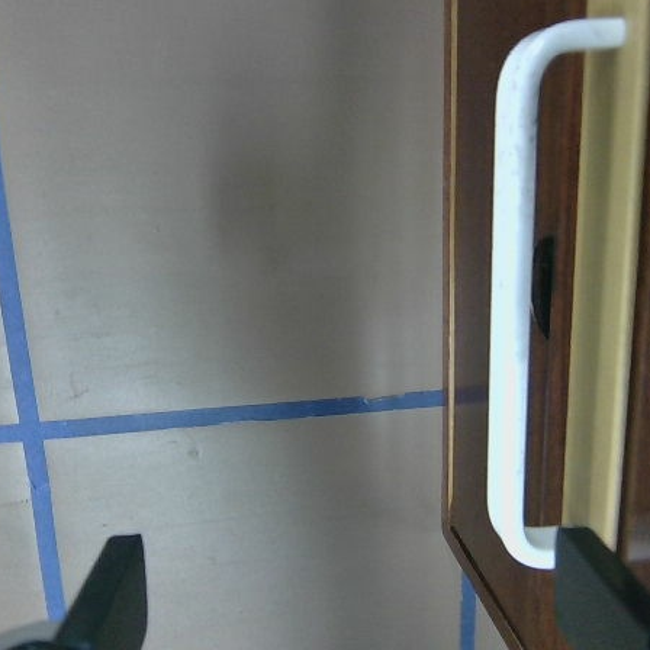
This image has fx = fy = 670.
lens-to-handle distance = 21.6 cm
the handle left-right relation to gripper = right
